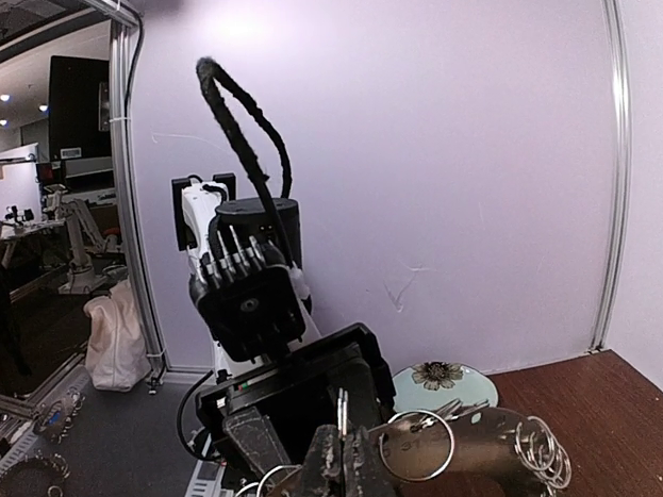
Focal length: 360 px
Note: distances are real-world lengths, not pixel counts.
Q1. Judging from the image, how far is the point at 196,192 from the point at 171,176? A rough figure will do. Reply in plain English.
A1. The distance from the point at 196,192 to the point at 171,176 is 21 centimeters.

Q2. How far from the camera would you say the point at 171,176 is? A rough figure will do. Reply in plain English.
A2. From where the picture was taken, the point at 171,176 is about 61 centimeters away.

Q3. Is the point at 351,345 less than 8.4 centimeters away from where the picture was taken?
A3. no

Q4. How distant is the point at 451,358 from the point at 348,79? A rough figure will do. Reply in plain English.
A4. The estimated distance from the point at 451,358 to the point at 348,79 is 58 centimeters.

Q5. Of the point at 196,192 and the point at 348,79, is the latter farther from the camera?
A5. yes

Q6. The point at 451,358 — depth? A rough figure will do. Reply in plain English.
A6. The photo places the point at 451,358 at a depth of 71 centimeters.

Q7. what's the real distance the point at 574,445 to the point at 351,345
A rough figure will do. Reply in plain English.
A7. Taking depth into account, the point at 574,445 and the point at 351,345 are 50 centimeters apart.

